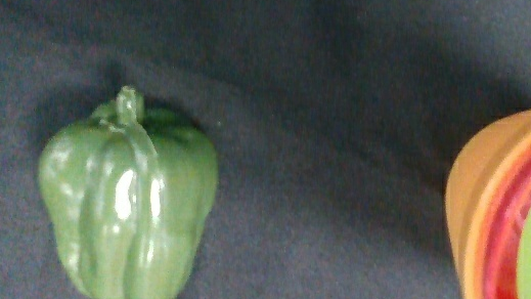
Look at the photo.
- sensor-to-green toy pepper at (128, 175) distance: 0.17 m
- the green toy pepper at (128, 175) span across: 0.05 m
